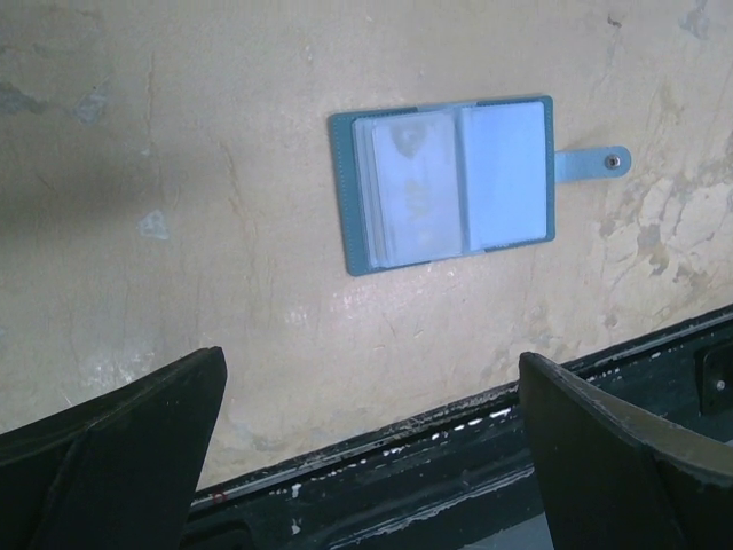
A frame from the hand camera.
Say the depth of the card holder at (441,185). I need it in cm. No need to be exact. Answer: 33 cm
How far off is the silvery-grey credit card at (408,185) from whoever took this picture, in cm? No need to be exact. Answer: 32 cm
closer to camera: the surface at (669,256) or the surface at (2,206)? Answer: The surface at (2,206)
